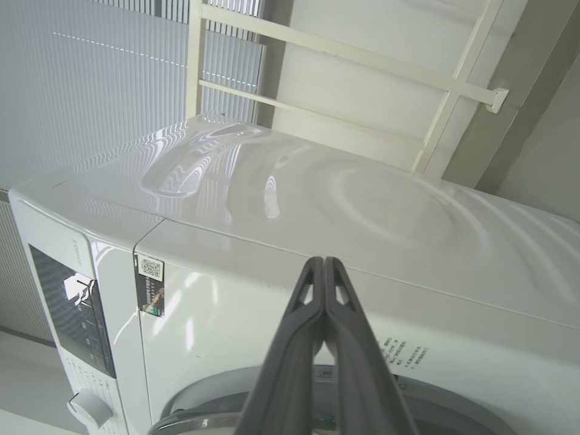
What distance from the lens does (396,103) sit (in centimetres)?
93.9

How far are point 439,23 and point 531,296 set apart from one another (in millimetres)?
849

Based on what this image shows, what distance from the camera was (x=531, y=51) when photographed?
84.8 centimetres

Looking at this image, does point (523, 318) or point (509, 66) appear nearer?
point (523, 318)

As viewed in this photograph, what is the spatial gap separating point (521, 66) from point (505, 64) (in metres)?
0.052

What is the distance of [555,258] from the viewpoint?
1.431ft

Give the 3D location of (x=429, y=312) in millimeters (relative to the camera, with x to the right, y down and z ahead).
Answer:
(128, 87, 269)

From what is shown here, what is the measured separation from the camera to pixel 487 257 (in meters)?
0.391

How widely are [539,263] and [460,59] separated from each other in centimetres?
71.2

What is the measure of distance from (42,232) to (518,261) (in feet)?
1.826

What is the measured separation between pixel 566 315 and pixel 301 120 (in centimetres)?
85.0

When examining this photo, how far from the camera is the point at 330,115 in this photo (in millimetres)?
990

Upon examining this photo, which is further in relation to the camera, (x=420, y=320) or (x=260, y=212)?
(x=260, y=212)

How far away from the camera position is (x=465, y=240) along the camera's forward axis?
1.380 ft

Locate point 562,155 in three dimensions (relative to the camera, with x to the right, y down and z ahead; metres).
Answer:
(0.710, -0.162, 0.718)

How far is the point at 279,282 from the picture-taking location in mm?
259

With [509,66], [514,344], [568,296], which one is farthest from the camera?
[509,66]

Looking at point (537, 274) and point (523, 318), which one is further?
point (537, 274)

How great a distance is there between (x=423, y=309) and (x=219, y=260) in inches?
7.49

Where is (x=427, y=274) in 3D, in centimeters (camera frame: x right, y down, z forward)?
(15.2, 6.3, 32.3)

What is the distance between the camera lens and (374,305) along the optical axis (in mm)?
261

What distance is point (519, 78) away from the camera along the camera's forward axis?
0.878m

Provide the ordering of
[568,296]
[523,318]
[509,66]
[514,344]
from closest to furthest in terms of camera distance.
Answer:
[514,344]
[523,318]
[568,296]
[509,66]
